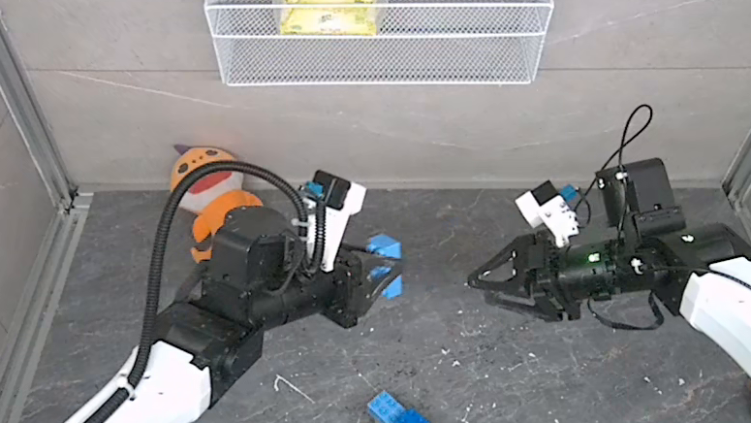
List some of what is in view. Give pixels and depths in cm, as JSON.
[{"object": "white wire mesh basket", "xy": [311, 21], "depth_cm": 88.3}]
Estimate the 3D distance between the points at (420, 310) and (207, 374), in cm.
55.0
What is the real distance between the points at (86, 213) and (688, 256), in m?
0.978
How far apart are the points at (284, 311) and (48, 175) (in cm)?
75.2
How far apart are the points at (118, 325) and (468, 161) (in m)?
0.621
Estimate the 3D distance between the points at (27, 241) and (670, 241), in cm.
100.6
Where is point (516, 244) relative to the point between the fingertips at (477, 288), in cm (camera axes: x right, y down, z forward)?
3.4, -4.9, -5.1
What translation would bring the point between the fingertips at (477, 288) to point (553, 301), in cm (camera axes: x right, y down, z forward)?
6.8, 0.9, -6.8
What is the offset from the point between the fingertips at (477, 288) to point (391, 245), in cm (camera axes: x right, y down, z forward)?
-9.9, -4.8, -3.8
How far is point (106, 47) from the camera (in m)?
1.058
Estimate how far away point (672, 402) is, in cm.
97.5
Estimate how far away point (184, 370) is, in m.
0.552
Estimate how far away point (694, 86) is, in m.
1.111
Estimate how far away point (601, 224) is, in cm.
119.0
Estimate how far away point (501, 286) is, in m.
0.742
